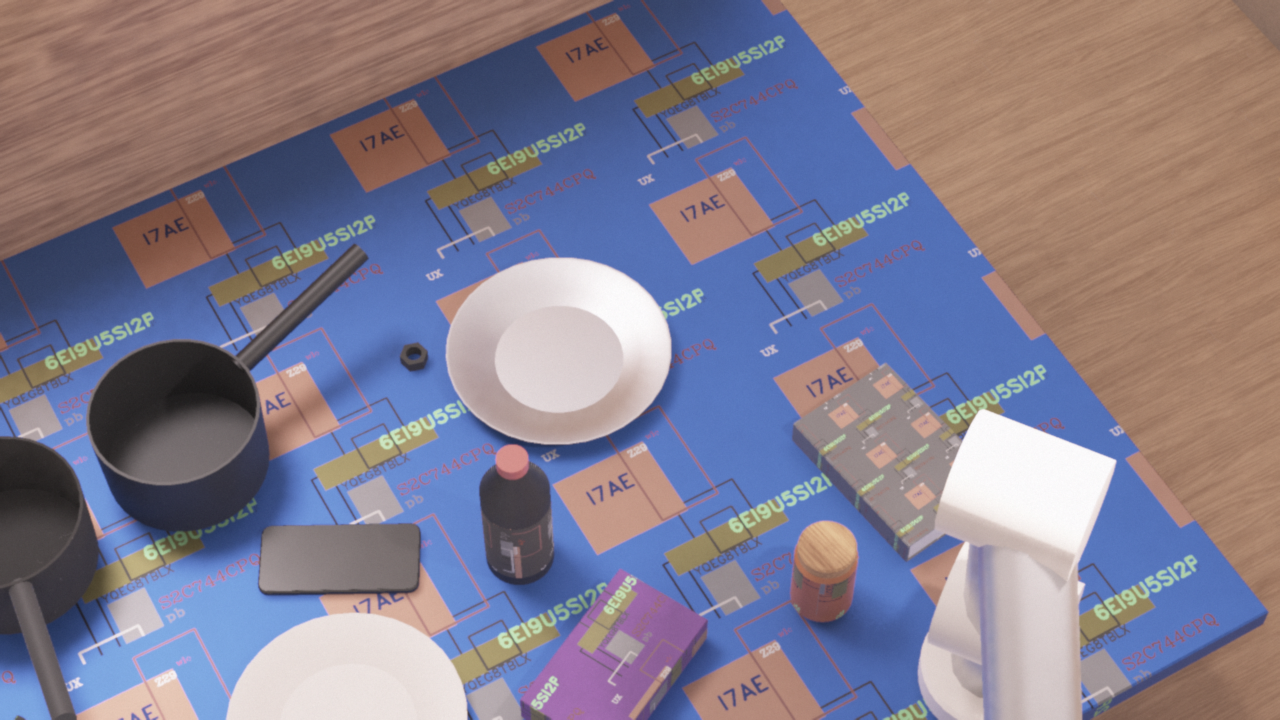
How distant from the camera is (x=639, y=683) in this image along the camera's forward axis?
229.6cm

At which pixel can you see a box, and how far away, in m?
[617,657], 2.311 m

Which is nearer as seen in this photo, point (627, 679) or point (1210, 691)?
point (627, 679)

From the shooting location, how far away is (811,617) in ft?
7.756

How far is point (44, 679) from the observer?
7.258 feet

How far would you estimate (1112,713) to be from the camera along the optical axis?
303.4cm

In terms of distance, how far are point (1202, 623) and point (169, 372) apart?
105.7 centimetres

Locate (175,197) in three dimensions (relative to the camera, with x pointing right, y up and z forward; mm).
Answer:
(-505, 177, 2663)

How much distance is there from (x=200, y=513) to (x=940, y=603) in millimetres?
736

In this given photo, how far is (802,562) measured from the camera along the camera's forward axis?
230.2 centimetres

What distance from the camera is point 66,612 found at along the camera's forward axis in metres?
2.380

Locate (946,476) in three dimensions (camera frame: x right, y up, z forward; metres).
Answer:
(0.304, -0.116, 2.428)

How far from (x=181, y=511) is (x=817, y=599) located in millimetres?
626

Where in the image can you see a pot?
(193, 419)

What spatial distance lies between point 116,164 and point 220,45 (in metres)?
0.178

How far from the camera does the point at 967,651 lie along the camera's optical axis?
2.206m

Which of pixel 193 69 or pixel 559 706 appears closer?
pixel 559 706

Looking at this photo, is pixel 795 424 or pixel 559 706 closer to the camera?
pixel 559 706

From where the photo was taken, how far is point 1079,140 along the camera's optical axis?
11.611 feet
